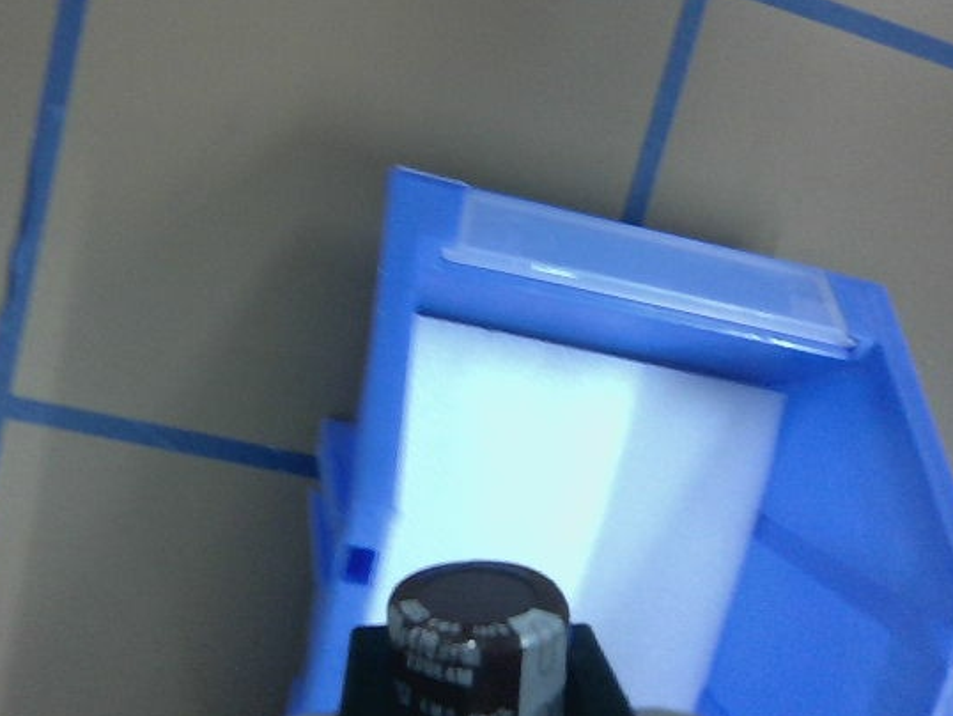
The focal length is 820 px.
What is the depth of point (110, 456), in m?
0.334
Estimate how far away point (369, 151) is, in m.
0.329
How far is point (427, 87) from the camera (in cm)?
32.8
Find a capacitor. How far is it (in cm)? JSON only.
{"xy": [479, 628], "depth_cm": 12.6}
